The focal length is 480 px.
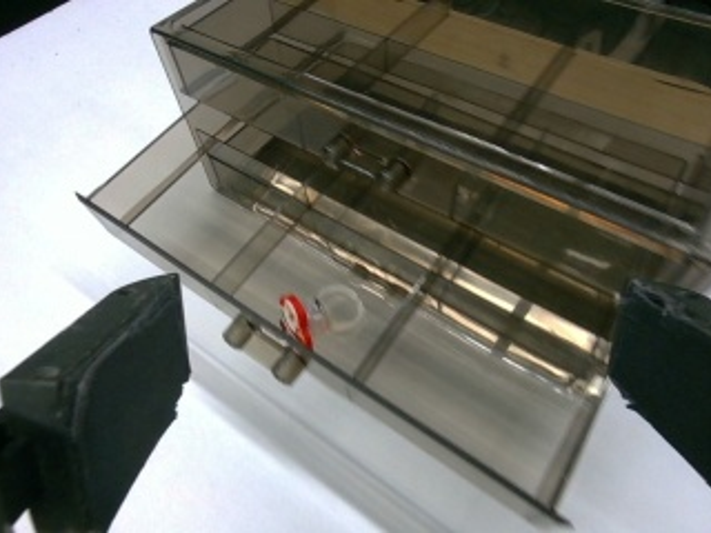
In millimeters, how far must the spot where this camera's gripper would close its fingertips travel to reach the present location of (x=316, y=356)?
61

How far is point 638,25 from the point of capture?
7.97 inches

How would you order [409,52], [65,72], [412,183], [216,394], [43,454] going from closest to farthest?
1. [43,454]
2. [412,183]
3. [216,394]
4. [409,52]
5. [65,72]

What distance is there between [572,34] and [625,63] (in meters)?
0.027

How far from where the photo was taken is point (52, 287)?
0.850 ft

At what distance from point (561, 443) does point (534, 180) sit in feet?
0.387

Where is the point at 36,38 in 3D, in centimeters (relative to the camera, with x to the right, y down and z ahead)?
(-26.8, -19.1, 40.1)

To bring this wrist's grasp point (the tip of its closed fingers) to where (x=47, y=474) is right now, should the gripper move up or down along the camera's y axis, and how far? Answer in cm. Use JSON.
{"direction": "down", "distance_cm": 1.7}

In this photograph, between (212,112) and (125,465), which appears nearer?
(125,465)

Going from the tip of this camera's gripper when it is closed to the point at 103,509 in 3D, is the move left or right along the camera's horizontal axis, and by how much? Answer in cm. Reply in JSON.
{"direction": "left", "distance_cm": 4.2}

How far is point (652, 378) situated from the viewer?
0.267 feet

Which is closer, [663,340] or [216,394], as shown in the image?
[663,340]

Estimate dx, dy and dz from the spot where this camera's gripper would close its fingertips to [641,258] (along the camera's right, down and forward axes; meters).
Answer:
(0.075, -0.011, 0.028)

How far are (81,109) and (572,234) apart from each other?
34.5 cm

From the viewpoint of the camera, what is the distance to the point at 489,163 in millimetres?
153

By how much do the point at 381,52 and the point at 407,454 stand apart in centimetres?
18.2

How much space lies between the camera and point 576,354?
0.220 metres

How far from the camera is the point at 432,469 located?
0.199m

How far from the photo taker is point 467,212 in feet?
0.566

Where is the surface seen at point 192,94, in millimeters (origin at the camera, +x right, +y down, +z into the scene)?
(-78, -82, 228)

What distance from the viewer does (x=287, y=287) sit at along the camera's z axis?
0.826 ft

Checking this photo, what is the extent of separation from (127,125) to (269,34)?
0.473 feet

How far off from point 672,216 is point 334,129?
115 millimetres

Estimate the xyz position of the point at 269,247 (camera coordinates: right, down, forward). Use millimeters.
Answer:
(-47, -10, 266)

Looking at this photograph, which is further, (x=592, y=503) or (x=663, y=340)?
(x=592, y=503)

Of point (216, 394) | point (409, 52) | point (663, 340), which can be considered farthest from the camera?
point (409, 52)

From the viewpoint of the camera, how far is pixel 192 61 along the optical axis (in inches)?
8.16
